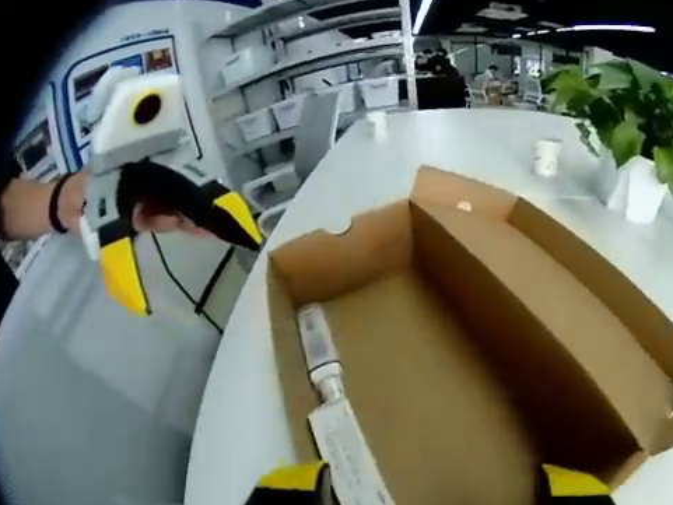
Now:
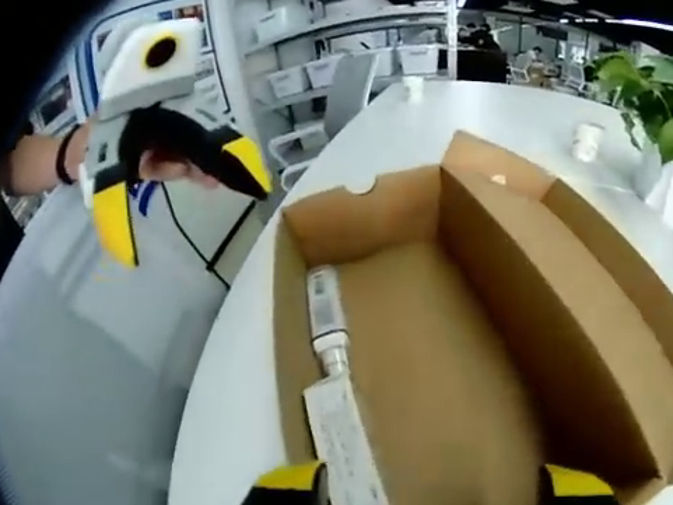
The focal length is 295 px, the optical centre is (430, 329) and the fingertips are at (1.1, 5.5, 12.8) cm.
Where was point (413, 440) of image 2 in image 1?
[412, 452]
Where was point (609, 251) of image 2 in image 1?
[576, 259]
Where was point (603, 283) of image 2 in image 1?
[574, 290]
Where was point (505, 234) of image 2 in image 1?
[475, 258]
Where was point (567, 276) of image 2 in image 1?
[538, 289]
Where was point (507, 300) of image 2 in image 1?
[483, 316]
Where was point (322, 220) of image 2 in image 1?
[305, 261]
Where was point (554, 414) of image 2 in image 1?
[541, 414]
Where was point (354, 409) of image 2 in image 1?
[356, 426]
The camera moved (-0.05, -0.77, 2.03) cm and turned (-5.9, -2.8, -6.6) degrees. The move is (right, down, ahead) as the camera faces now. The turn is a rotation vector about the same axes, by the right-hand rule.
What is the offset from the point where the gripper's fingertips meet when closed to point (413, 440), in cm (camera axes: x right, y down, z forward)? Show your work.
In image 1: (412, 452)
Lens distortion: too large to triangulate
Estimated depth ≈ 19.2 cm
Right of the camera ≈ -1.1 cm
Down from the camera ≈ 7.6 cm
Offset = (right, down, depth) − fingertips = (-1.1, 7.6, 19.2) − (1.1, 5.5, 12.8) = (-2.2, 2.1, 6.4) cm
Between the fingers? no
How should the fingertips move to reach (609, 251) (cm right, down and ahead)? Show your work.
In image 1: (576, 259)
Lens distortion: too large to triangulate
Estimated depth ≈ 25.5 cm
Right of the camera ≈ 18.4 cm
Down from the camera ≈ -8.1 cm
Offset = (right, down, depth) − fingertips = (18.4, -8.1, 25.5) − (1.1, 5.5, 12.8) = (17.3, -13.6, 12.7) cm
Between the fingers? no
